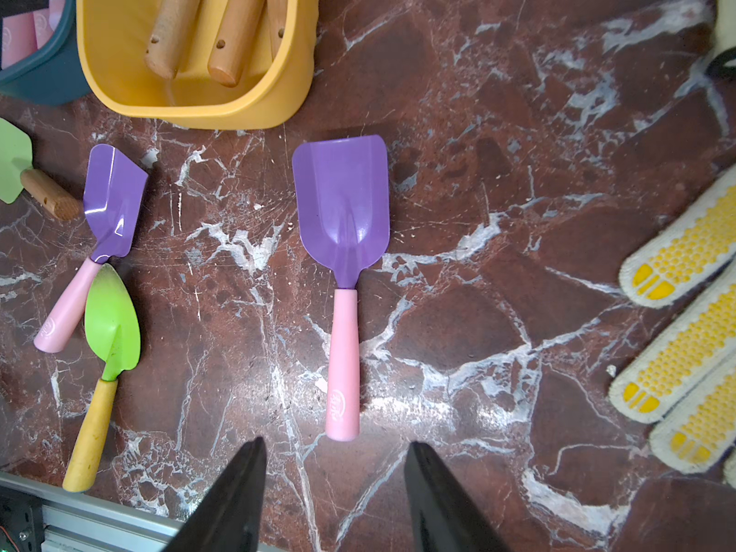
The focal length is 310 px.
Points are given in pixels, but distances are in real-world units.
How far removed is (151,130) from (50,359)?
0.881ft

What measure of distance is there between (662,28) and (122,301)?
44.0cm

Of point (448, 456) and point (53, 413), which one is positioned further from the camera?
point (53, 413)

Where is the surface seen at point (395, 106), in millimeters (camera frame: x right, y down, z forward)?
(18, -114, 229)

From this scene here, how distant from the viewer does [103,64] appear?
0.203 metres

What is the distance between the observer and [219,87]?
244 millimetres

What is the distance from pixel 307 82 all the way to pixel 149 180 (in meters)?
0.173

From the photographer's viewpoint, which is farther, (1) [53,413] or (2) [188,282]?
(1) [53,413]

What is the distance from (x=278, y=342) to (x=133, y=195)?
0.179 meters

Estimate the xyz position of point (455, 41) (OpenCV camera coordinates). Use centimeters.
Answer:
(5.8, -14.8, 21.9)

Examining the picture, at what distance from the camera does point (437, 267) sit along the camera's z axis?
0.234m

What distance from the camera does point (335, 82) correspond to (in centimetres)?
23.4

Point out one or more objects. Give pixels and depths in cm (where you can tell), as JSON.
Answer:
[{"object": "yellow handle", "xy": [91, 436], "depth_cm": 27.5}, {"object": "yellow-dotted glove", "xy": [715, 311]}, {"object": "purple shovel", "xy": [342, 205], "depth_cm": 22.9}]

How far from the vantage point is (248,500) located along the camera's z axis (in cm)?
7.4

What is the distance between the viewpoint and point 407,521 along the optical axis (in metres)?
0.253

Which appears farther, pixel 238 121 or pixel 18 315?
pixel 18 315

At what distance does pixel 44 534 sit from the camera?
0.332 m

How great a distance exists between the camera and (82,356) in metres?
0.302
